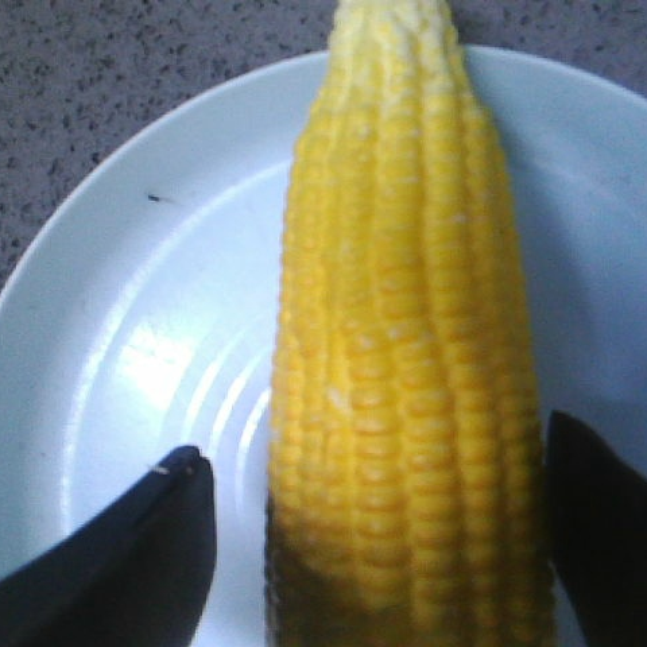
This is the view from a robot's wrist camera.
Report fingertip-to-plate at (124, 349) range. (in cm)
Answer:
7.2cm
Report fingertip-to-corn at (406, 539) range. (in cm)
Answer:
1.9cm
